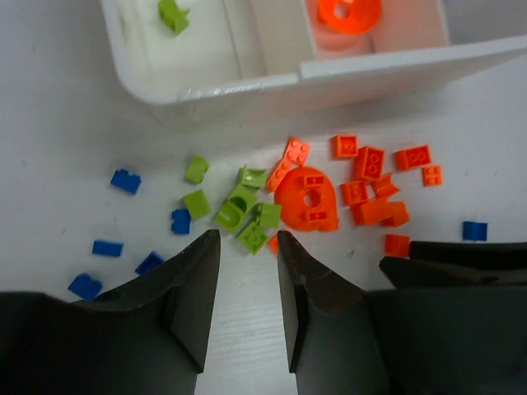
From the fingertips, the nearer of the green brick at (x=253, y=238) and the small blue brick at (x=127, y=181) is the green brick.
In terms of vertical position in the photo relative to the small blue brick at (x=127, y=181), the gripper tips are further down.
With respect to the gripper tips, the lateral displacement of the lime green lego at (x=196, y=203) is 36 mm to the left.
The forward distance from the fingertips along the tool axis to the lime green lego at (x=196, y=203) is 43 mm.
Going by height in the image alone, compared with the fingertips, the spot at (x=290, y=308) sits lower.
